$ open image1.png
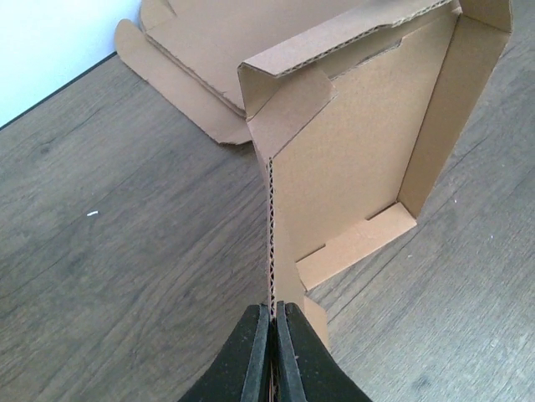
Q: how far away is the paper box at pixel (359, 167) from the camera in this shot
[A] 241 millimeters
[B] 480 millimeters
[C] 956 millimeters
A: A
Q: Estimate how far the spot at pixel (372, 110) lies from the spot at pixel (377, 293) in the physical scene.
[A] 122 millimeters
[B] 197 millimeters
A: B
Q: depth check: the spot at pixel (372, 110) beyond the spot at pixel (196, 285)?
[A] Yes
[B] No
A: B
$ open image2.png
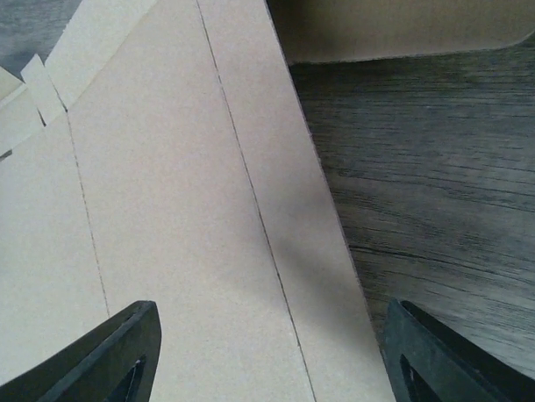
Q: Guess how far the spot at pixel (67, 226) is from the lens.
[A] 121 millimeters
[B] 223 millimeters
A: B
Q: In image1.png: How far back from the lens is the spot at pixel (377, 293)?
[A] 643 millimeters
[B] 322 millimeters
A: B
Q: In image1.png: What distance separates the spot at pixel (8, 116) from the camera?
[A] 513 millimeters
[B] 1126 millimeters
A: A
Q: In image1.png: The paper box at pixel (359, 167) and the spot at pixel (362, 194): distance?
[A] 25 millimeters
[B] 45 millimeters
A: B
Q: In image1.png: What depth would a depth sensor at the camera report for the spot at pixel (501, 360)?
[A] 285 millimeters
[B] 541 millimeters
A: A
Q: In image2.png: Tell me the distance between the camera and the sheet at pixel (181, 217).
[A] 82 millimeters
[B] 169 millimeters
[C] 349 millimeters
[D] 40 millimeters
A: B
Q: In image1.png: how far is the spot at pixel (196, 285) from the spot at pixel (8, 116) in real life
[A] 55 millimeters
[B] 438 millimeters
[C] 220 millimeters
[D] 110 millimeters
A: B
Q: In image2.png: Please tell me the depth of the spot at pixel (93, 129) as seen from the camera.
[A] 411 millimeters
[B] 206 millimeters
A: B
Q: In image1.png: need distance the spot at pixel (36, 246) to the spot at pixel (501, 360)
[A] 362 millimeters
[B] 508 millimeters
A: B
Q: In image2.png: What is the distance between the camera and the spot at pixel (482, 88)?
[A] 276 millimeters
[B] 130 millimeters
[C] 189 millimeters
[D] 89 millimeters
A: B
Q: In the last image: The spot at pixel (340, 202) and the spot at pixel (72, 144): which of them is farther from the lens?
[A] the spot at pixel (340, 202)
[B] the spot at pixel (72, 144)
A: B
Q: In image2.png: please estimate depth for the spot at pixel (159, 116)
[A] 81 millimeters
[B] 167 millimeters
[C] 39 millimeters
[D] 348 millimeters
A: B
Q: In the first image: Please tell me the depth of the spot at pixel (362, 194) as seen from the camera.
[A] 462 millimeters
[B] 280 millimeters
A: B
